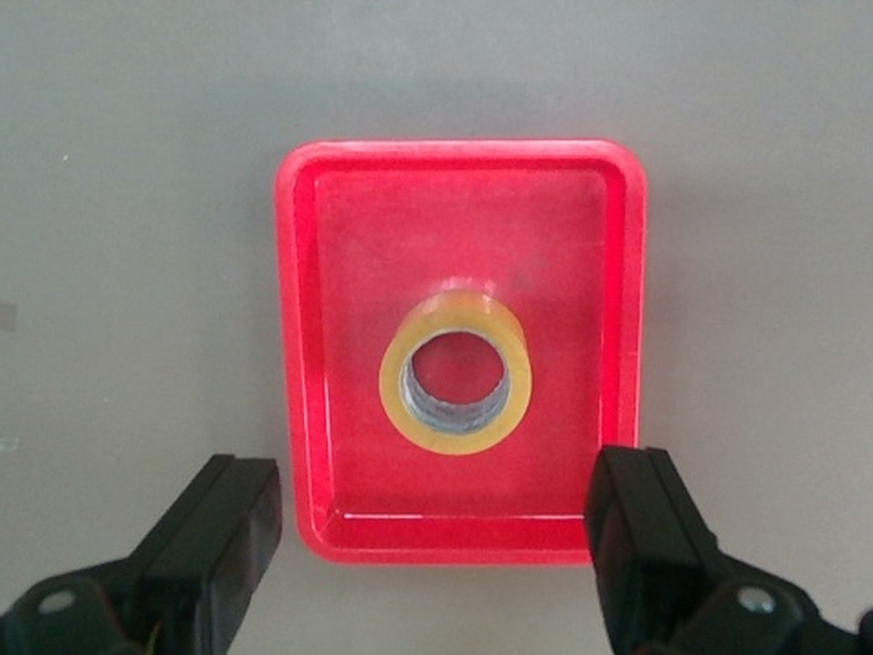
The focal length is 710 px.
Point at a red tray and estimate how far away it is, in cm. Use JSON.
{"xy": [389, 225], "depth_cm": 53.6}
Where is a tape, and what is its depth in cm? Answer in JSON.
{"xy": [440, 426], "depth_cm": 52.4}
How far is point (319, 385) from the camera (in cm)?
55.5
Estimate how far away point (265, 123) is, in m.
0.52
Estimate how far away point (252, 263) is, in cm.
54.5
